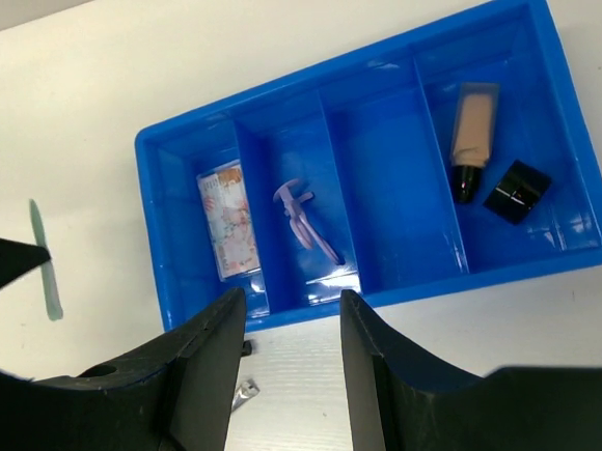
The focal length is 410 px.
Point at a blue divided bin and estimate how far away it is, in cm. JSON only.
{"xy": [356, 124], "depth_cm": 39.3}
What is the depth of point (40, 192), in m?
0.510
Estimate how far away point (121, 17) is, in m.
0.486
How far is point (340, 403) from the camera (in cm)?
38.7
